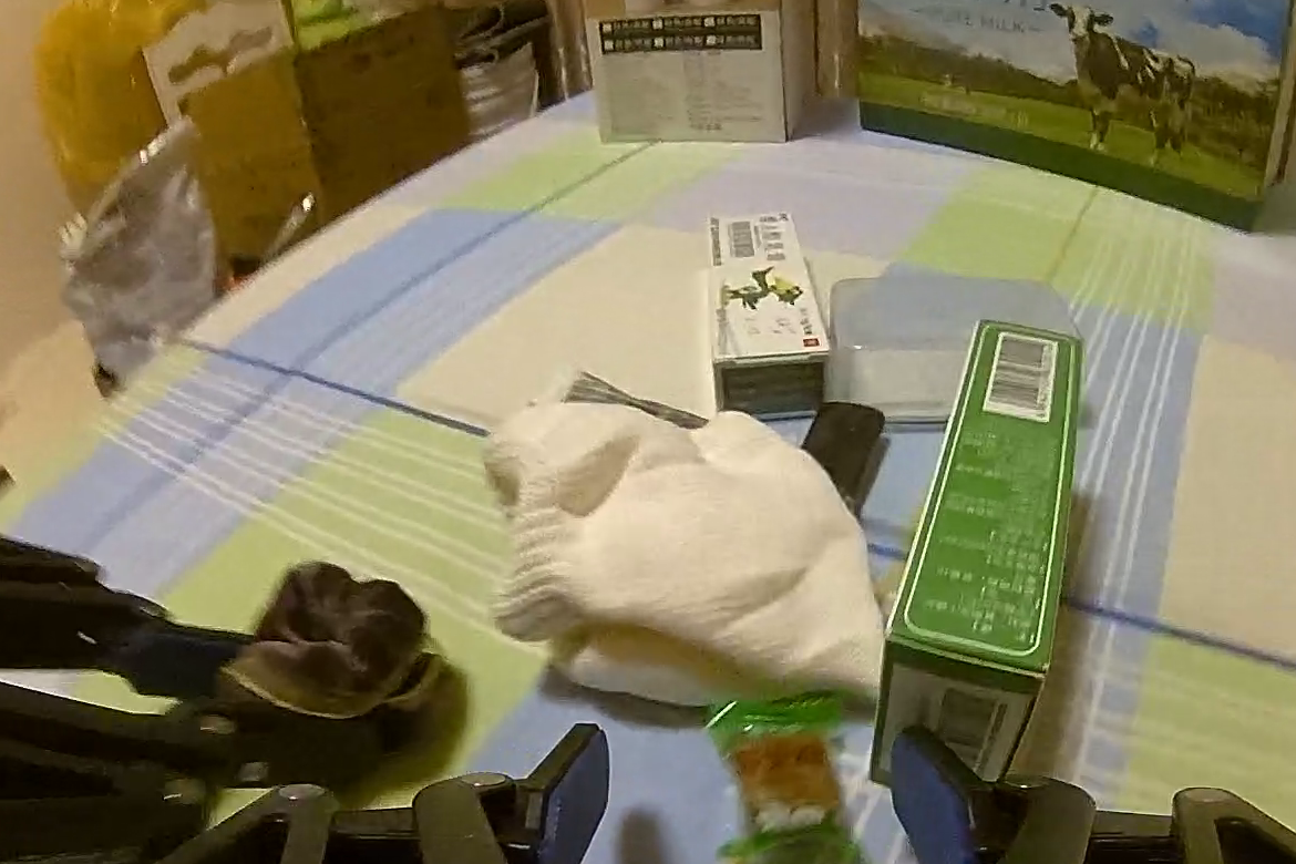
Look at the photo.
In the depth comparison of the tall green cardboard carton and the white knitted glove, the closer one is the tall green cardboard carton.
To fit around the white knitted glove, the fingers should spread 8.5 centimeters.
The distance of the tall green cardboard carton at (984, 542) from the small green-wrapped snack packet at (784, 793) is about 6.6 centimeters.
